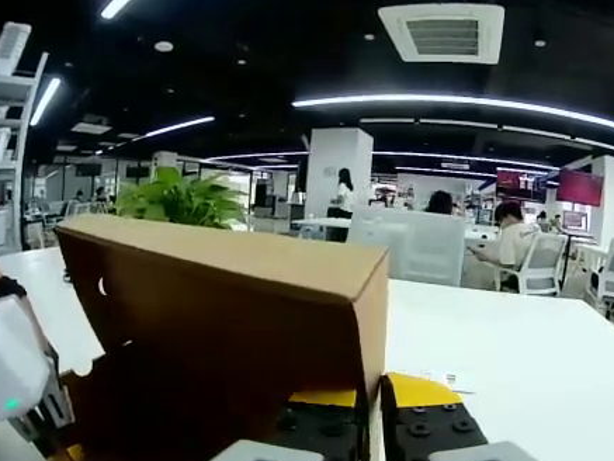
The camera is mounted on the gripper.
What's the distance to pixel 401,61 from the camera position? No need to be exact.
=> The camera is separated from pixel 401,61 by 2.73 metres.
Which of the wide white table @ 550,390 and the potted plant @ 179,200 is at the greater distance from the camera?
=> Between the wide white table @ 550,390 and the potted plant @ 179,200, the greater distance from the camera belongs to the potted plant.
what depth is pixel 603,353 at
No need to be exact.
=> Seen from the camera, pixel 603,353 lies at a depth of 0.34 metres.
So how far away from us is pixel 559,370 in this picture? No need to be exact.
=> Measured from the camera, pixel 559,370 is 0.33 metres away.
Estimate the distance between the camera and pixel 457,156. No need to be exact.
=> Looking through the camera, pixel 457,156 is about 4.37 metres away.
Quick one: pixel 579,418 nearer the lens than pixel 299,187?
=> yes
